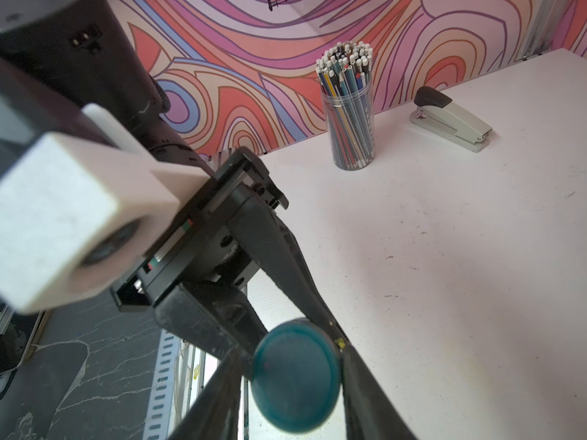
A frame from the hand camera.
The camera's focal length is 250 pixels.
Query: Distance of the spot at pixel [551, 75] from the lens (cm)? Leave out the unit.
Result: 46.8
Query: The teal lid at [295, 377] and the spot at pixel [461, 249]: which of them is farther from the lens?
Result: spot at pixel [461, 249]
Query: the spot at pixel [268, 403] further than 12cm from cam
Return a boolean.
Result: False
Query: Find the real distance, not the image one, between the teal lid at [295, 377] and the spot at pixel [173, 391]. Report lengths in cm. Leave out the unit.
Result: 36.8
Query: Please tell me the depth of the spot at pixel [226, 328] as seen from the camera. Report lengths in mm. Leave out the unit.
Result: 116
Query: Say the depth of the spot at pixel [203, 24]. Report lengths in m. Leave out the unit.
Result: 0.473
